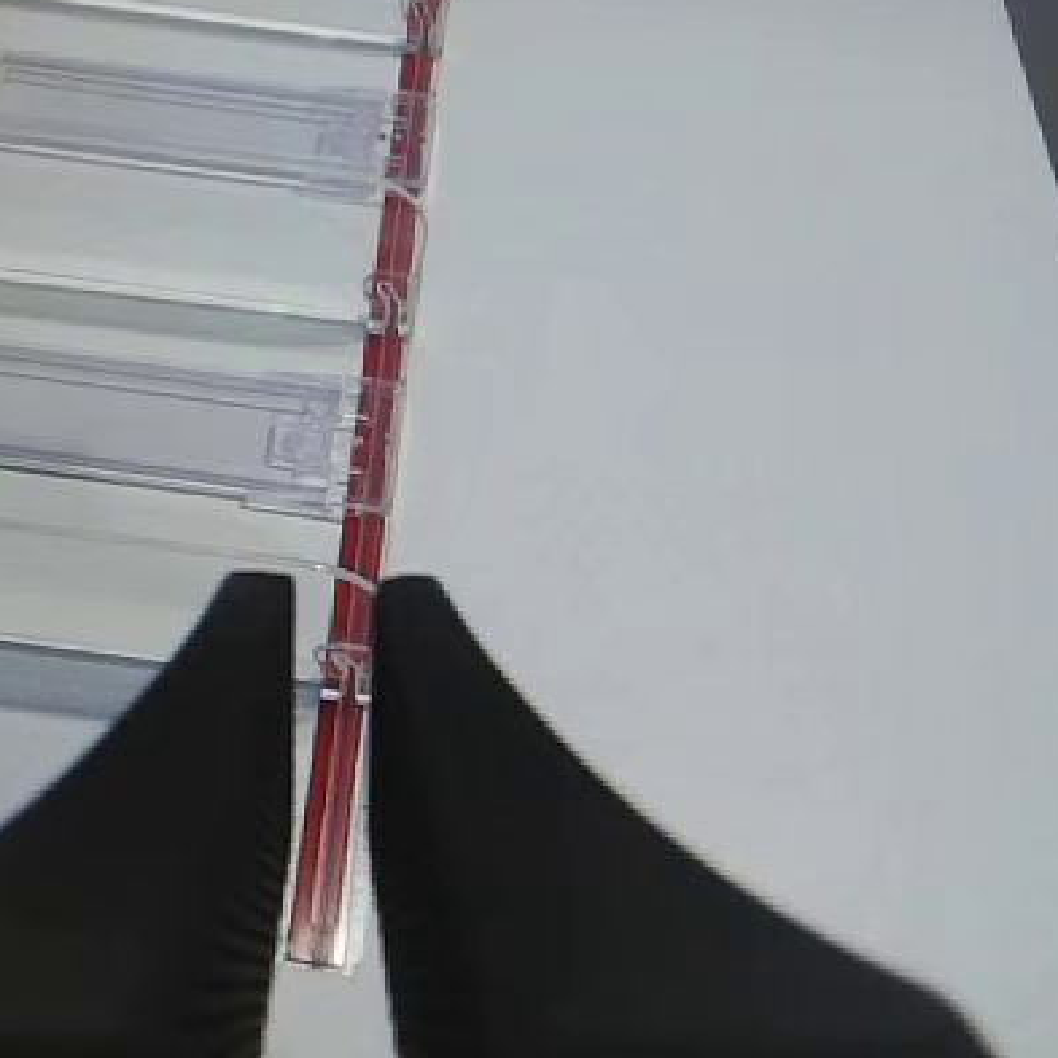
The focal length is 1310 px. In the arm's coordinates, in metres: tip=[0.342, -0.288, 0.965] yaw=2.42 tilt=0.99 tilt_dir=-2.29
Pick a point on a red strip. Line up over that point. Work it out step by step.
Red strip: at (383, 345)
Spot straight below the gripper: (341, 986)
Gap right in the image ≈ 0.011 m
Gap up in the image ≈ 0.159 m
Image right, in the arm's axes = (cos(yaw), sin(yaw)) = (cos(2.42), sin(2.42)) = (-0.751, 0.661)
Image up, in the arm's axes = (-sin(yaw), cos(yaw)) = (-0.661, -0.751)
Move = gap right × image right + gap up × image up = 0.011 × (-0.751, 0.661) + 0.159 × (-0.661, -0.751) = (-0.113, -0.112) m
Goal = tip + move = (0.342, -0.288) + (-0.113, -0.112) = (0.229, -0.400) m
Length of the move = √((-0.113)² + (-0.112)²) = 0.159 m
Already lined up (within 0.02 m)? 0.159 ≥ 0.02, so no
